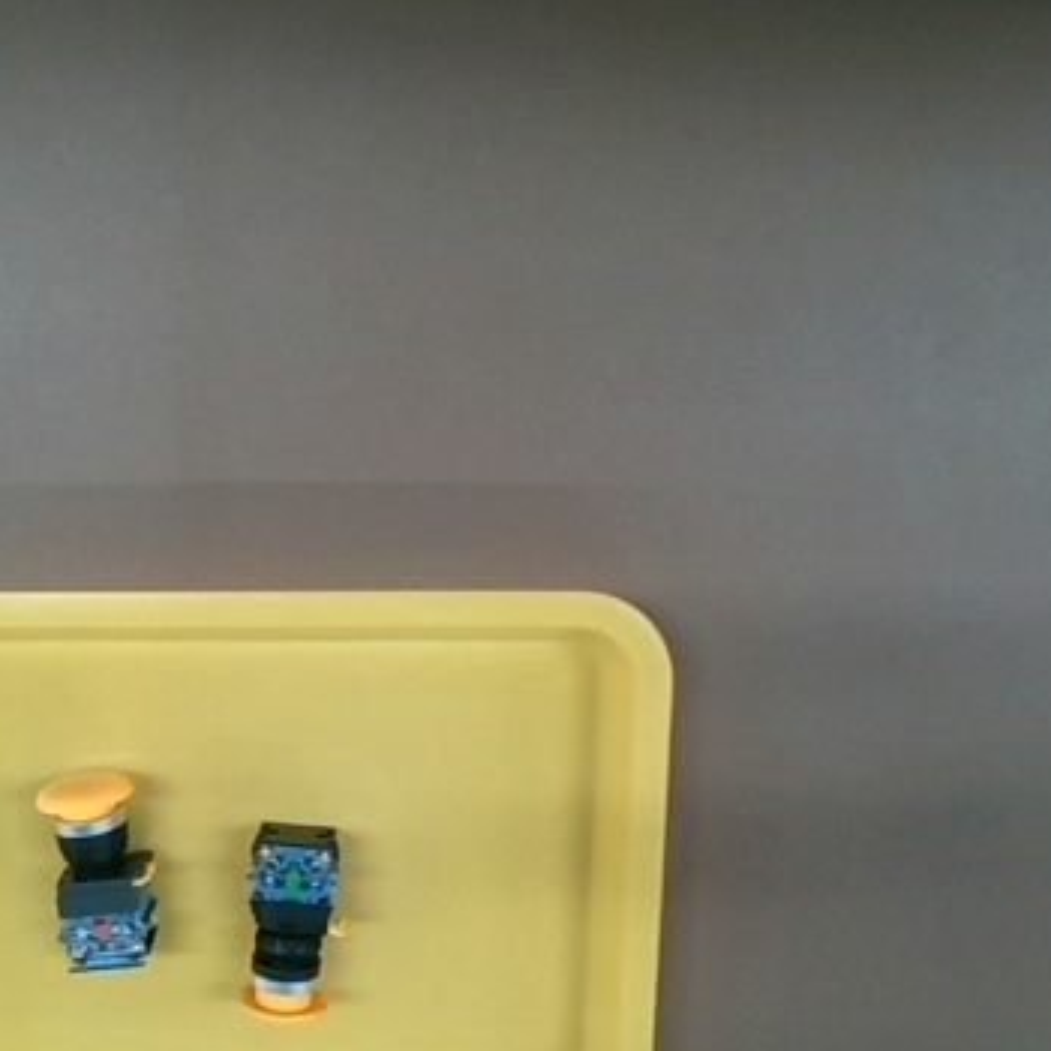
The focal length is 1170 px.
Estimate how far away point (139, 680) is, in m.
0.485
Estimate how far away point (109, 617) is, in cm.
45.2
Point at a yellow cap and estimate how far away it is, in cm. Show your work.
Position in the image: (79, 797)
Edge pixels: (37, 795), (130, 795)
Span in pixels = 130 − 37 = 93 px
Physical span ≈ 3.8 cm
Depth = focal length × physical span / span in pixels = 1170 × 3.8 / 93 = 47.8 cm
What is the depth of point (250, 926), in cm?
50.7
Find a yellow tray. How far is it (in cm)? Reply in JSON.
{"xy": [478, 737], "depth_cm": 48.9}
